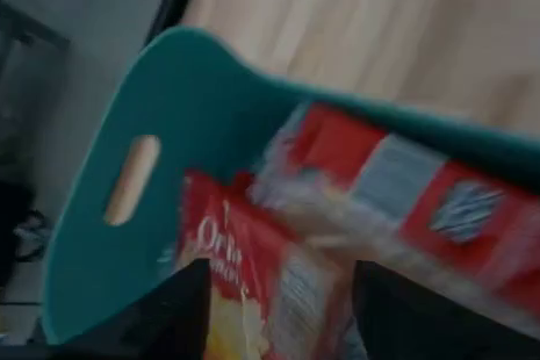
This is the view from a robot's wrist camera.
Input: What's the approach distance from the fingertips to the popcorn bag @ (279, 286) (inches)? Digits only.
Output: 1.5
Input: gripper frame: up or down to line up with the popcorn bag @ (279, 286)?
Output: down
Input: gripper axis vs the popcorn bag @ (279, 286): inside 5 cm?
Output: Yes.
